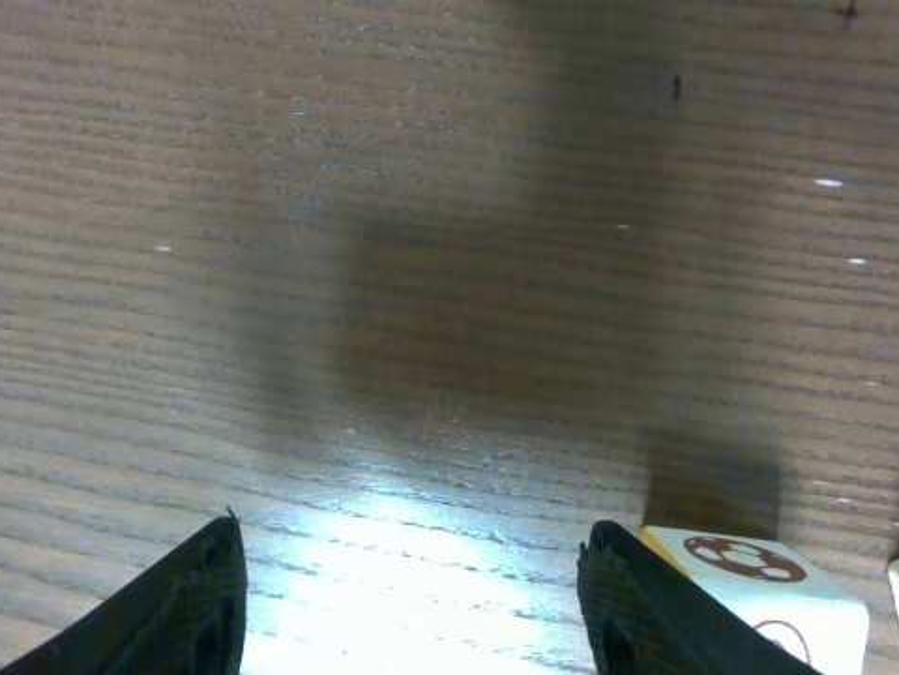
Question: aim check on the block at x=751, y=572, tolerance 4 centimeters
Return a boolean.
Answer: False

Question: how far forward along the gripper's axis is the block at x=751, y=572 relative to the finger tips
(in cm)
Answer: 1.1

